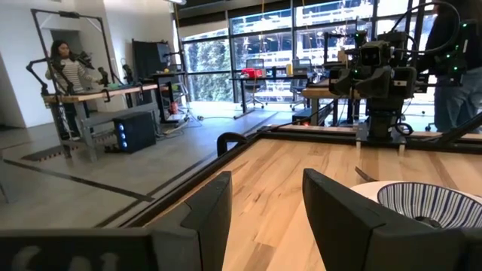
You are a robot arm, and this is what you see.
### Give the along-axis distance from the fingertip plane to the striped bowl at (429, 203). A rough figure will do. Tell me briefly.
Roughly 0.20 metres.

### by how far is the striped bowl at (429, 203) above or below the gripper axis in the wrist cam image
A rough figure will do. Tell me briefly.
Target offset 0.15 metres down.

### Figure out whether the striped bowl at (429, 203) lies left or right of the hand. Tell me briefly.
From what I can see, right.

